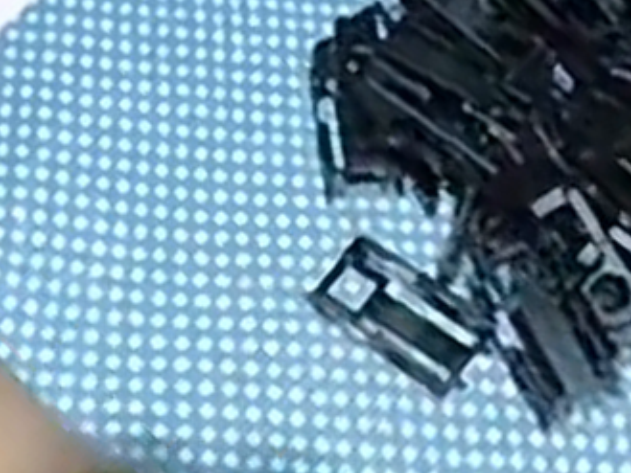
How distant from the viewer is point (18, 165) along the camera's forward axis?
1.102 feet

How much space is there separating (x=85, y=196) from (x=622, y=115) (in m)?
0.13

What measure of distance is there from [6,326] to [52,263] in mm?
18

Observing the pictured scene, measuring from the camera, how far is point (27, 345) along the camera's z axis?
1.041ft

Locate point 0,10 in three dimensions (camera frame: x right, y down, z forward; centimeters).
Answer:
(-7.9, -5.7, 35.6)

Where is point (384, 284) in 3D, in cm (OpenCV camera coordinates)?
(1.6, 1.1, 32.3)

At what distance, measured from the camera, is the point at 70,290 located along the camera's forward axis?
32.3 cm

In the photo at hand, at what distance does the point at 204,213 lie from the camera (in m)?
0.33

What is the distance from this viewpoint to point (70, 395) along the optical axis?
1.024ft

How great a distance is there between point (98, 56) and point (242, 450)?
4.27 inches

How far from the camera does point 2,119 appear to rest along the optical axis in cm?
34.2

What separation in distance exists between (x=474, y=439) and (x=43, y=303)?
0.10 metres

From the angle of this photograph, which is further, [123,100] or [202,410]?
[123,100]

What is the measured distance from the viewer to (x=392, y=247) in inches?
12.85

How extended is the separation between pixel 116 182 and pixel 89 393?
5.3 centimetres

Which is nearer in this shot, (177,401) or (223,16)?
(177,401)

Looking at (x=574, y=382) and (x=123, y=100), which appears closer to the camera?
(x=574, y=382)

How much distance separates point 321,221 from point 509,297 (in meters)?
0.05

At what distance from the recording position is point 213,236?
1.082 feet

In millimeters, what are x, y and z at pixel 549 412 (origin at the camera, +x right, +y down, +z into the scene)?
(51, 38, 308)

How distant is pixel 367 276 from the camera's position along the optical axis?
0.32m
